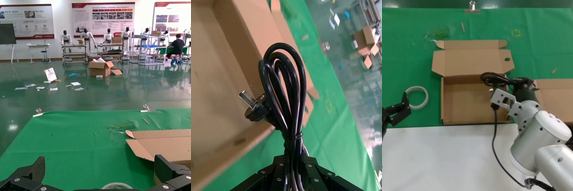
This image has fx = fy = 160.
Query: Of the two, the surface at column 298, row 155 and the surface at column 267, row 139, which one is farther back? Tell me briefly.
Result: Probably the surface at column 267, row 139.
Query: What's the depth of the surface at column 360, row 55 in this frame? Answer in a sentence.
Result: It's about 407 centimeters away.
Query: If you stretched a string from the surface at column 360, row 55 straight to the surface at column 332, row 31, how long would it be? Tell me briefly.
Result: roughly 153 centimeters
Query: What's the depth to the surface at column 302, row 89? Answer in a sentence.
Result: The camera is 13 centimeters from the surface at column 302, row 89.
